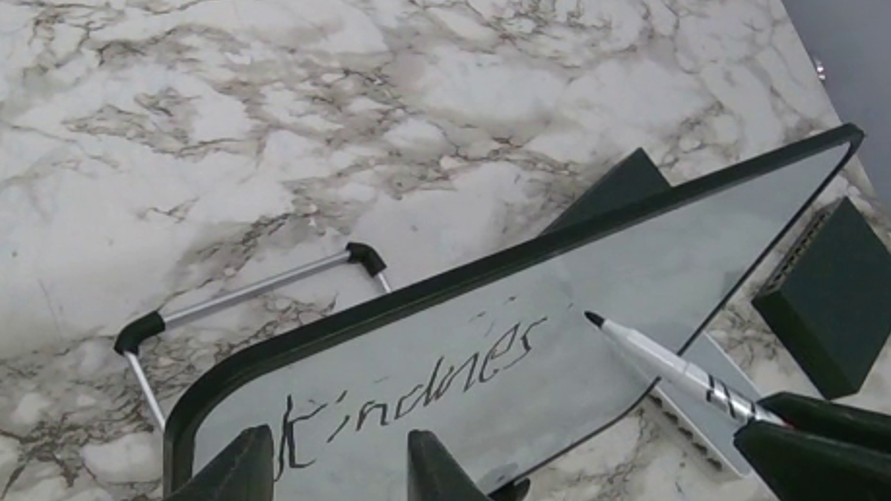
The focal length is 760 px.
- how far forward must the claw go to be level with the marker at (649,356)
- 90 mm
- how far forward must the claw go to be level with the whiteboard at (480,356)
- 74 mm
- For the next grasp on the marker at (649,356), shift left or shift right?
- Right
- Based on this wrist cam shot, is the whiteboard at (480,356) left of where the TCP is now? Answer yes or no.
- No
